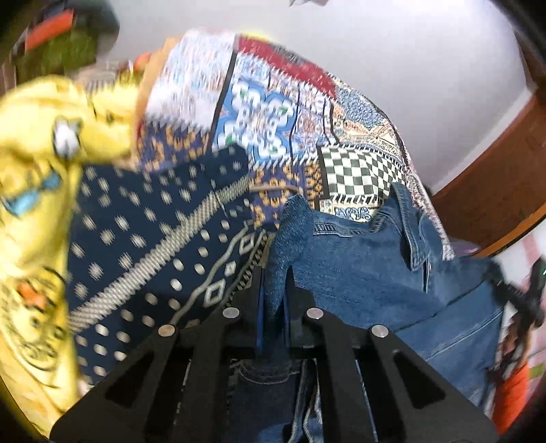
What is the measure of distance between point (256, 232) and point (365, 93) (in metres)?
1.290

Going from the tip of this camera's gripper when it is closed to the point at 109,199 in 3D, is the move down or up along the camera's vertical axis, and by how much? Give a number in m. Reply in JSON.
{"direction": "up", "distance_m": 0.054}

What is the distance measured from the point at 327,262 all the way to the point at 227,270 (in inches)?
3.32

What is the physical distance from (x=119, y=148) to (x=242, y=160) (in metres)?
0.165

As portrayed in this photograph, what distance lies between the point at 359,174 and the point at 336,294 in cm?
20.1

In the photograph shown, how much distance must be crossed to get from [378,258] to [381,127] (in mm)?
336

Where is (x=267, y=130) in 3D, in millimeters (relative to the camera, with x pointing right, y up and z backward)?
(-9, 140, -305)

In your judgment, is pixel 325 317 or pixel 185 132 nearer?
pixel 325 317

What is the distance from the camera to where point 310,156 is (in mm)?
302

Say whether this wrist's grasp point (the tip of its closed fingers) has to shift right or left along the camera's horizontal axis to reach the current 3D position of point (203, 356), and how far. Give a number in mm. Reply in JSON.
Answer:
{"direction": "left", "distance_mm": 21}

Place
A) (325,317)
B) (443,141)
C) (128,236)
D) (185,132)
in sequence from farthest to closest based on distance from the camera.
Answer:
(443,141), (185,132), (128,236), (325,317)

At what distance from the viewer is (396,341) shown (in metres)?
0.056

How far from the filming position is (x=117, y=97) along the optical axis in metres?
0.180

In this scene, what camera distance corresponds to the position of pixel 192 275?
16.1 centimetres

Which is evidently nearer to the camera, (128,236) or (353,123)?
(128,236)

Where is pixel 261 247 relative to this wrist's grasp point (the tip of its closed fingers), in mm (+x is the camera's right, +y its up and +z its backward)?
(-11, 9, -67)

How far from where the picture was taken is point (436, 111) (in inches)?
40.66

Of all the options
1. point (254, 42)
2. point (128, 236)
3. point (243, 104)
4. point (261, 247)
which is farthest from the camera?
point (254, 42)

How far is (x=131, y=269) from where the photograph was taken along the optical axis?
0.449 ft

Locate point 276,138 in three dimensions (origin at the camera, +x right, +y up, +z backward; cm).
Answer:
(0.5, 13.2, -31.7)

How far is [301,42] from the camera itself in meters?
0.782

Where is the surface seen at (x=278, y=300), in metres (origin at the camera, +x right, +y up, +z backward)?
(0.003, -0.040, -0.100)

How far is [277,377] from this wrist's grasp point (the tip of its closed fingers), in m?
0.064

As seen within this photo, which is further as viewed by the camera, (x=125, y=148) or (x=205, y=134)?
(x=205, y=134)

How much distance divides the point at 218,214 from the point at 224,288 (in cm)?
8.1

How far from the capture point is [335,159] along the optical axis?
0.962 feet

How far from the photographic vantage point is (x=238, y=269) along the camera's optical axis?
0.180 m
